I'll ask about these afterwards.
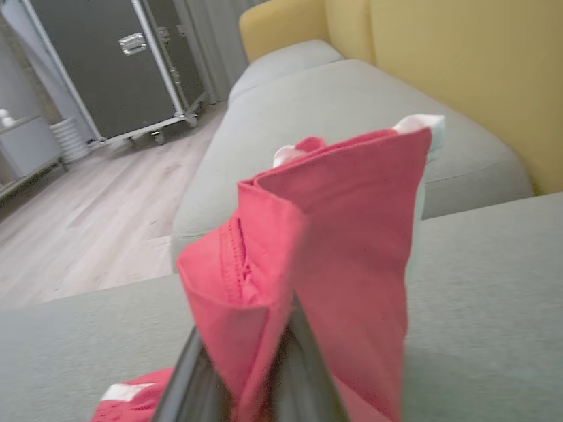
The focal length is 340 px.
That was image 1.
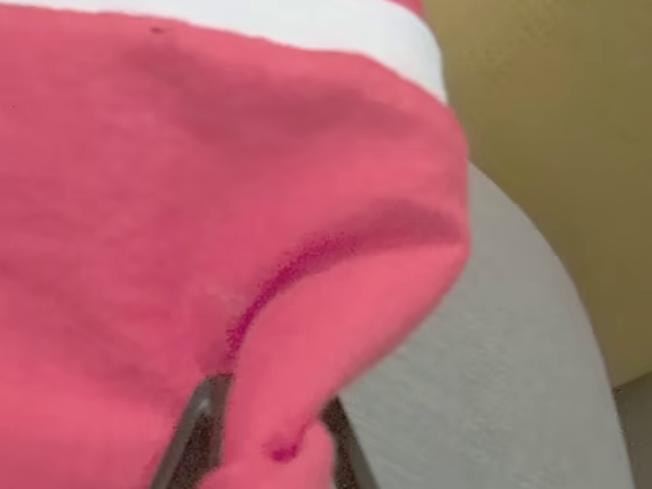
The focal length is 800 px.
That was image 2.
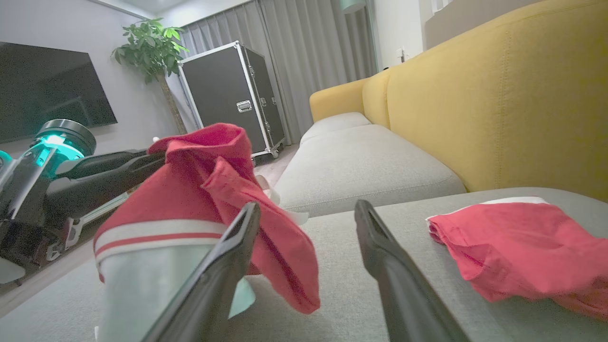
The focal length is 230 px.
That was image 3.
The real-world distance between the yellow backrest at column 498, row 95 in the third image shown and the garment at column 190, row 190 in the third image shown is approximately 60.5 cm.
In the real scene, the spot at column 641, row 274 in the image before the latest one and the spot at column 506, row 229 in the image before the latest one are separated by 17.5 cm, point to point.
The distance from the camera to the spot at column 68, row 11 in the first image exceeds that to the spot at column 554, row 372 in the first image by 190.8 cm.
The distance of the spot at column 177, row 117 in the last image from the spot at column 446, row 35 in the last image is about 312.2 cm.
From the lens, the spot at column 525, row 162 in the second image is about 46.4 cm away.
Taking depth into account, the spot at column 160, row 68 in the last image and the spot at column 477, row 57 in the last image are 360.1 cm apart.
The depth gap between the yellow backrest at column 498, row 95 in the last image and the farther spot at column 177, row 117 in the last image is 266.1 cm.
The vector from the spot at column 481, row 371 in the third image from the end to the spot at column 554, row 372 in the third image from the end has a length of 3.6 cm.
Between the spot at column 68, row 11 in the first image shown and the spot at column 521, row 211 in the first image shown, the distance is 270.6 cm.
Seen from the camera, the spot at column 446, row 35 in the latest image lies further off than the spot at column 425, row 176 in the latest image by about 63.6 cm.
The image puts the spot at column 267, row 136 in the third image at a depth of 271.4 cm.
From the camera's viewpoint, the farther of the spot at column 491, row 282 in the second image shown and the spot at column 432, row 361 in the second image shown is the spot at column 491, row 282 in the second image shown.
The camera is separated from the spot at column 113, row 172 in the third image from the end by 227.1 cm.
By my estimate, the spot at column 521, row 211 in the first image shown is 33.8 cm from the camera.
